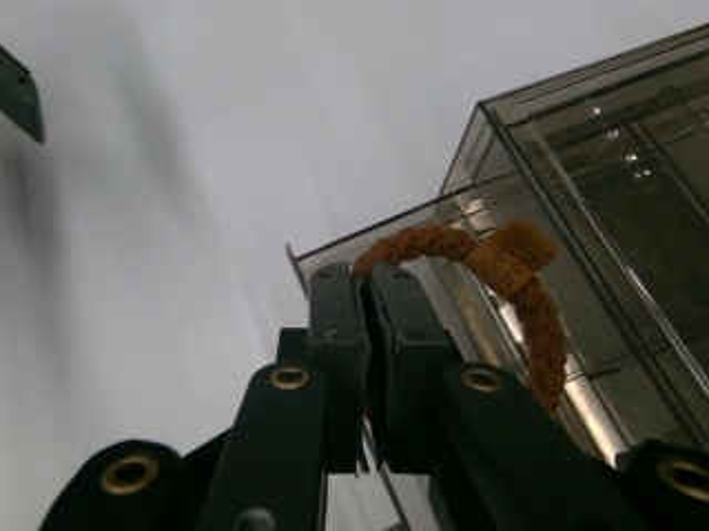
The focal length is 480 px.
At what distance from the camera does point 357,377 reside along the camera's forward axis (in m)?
0.074

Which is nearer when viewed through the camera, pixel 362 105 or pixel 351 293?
pixel 351 293

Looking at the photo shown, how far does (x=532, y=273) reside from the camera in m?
0.090

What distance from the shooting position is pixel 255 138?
26.2cm

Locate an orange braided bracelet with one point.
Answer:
[530,299]

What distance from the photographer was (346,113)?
10.58 inches

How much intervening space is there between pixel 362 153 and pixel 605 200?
0.391ft

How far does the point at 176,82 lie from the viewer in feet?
0.898

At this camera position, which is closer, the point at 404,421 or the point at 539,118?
the point at 404,421

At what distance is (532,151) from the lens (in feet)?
0.453

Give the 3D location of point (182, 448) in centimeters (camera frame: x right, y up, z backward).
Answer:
(-7.5, -8.0, -20.3)

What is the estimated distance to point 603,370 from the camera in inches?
5.58

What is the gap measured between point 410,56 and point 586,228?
19.4 centimetres

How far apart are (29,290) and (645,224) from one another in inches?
11.77

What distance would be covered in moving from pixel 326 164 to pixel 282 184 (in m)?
0.026

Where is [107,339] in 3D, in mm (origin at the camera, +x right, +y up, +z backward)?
(-118, -35, -219)

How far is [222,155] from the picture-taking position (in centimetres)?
25.7

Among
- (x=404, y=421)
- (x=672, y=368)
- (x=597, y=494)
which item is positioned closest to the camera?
(x=597, y=494)

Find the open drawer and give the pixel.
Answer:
(486,328)
